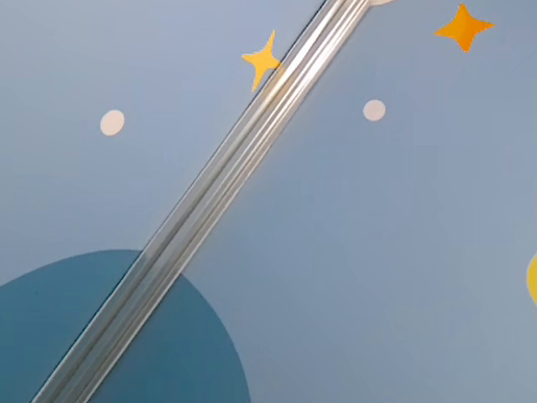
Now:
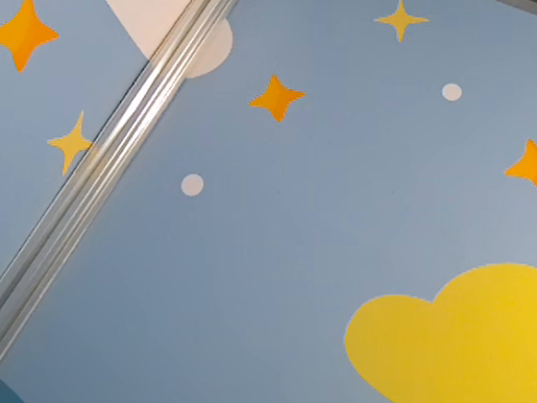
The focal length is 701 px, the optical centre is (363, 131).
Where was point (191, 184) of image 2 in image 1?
[373, 109]
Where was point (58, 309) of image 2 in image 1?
[243, 218]
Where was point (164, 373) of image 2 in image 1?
[342, 289]
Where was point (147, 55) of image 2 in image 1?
out of view
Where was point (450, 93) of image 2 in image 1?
out of view
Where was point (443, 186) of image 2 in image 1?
out of view
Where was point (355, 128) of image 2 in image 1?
out of view
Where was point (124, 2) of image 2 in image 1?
out of view
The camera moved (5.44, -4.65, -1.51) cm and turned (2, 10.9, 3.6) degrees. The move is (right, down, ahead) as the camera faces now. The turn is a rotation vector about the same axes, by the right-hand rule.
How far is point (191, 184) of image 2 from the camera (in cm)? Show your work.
Match in image 1: (373, 109)
Lens distortion: small
With the camera's turn undone = (373, 109) rotated by (-2, -10.9, -3.6) degrees = (238, 137)
Shift in x = 238 − 191 = 47 px
Pixels from centre = 238 − 363 = -125 px
Depth = (focal length × move right − pixels from centre × move ahead) ÷ shift = (701 × 5.44 − (-125) × (-1.51)) ÷ 47 = (3813.44 − 188.75) ÷ 47 = 3624.69 ÷ 47 = 77.1 cm
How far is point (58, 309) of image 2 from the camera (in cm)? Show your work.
Match in image 1: (243, 218)
Lens distortion: small, but non-square pixels can throw off triangulation
Estimated depth ≈ 73.5 cm
